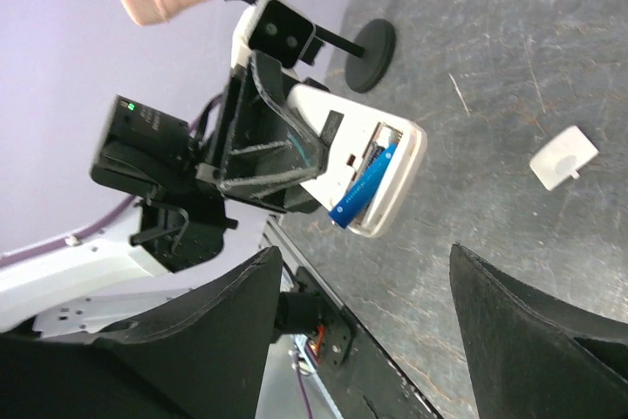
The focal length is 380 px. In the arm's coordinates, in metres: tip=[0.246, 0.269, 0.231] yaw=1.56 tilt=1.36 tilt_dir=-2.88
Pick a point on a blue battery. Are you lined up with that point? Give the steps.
Blue battery: at (358, 198)
Where the gripper would land if lowered straight down: (603, 294)
Error right in the image ≈ -0.004 m
Error up in the image ≈ 0.025 m
Image right, in the arm's axes = (cos(yaw), sin(yaw)) = (cos(1.56), sin(1.56)) = (0.011, 1.000)
Image up, in the arm's axes = (-sin(yaw), cos(yaw)) = (-1.000, 0.011)
Move = error right × image right + error up × image up = -0.004 × (0.011, 1.000) + 0.025 × (-1.000, 0.011) = (-0.025, -0.004) m
Target = tip + move = (0.246, 0.269) + (-0.025, -0.004) = (0.221, 0.265) m
Length of the move = √((-0.025)² + (-0.004)²) = 0.025 m
Lined up (within 0.02 m)? 0.025 ≥ 0.02, so no
